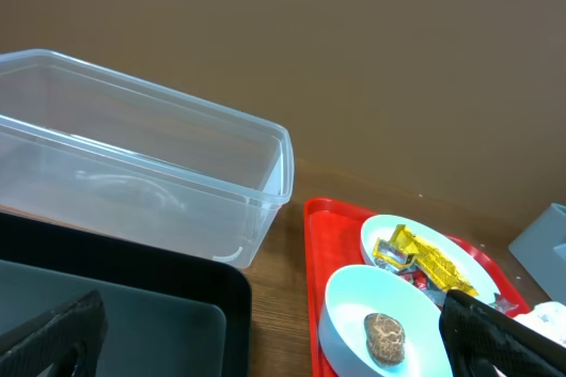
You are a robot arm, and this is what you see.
lateral correction for the black tray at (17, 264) (centimetres; positive means right)	-20.0
